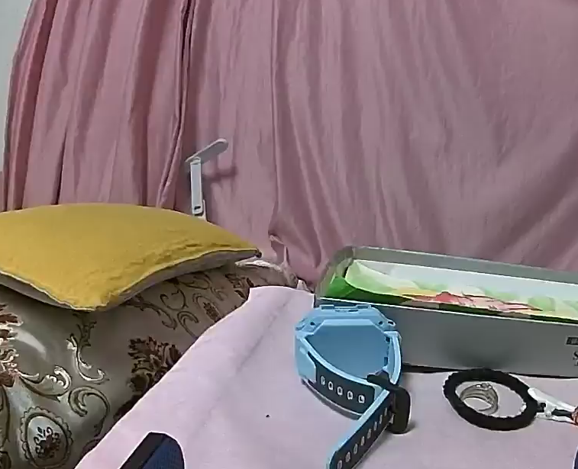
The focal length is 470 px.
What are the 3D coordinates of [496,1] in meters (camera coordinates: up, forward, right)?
(0.759, 1.238, 0.598)

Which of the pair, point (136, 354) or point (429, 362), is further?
point (136, 354)

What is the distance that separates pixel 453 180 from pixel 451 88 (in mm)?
291

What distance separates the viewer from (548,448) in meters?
0.175

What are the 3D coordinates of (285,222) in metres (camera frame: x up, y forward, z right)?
(0.039, 1.515, -0.010)

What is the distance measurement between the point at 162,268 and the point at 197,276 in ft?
0.700

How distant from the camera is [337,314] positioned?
241 mm

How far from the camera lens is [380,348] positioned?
0.242 meters

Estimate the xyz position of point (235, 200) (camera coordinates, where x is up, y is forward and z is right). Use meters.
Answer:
(0.112, 1.547, -0.177)

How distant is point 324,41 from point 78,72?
0.941 metres

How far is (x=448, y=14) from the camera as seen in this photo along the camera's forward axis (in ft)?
4.250

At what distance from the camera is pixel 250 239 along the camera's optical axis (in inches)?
60.72

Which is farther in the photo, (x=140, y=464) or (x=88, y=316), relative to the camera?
(x=88, y=316)

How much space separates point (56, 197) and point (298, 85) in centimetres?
105.2

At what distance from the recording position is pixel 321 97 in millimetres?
1436

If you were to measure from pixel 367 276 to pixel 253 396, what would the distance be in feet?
0.886

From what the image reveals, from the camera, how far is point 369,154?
1425 mm

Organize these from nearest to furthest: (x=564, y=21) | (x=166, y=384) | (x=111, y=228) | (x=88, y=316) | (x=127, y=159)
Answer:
(x=166, y=384) → (x=88, y=316) → (x=111, y=228) → (x=564, y=21) → (x=127, y=159)

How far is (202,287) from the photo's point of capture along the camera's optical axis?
0.810 meters

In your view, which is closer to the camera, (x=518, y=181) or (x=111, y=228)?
(x=111, y=228)

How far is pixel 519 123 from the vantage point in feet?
4.180

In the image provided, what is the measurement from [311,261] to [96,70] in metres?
1.096

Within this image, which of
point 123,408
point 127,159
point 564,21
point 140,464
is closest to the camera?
point 140,464
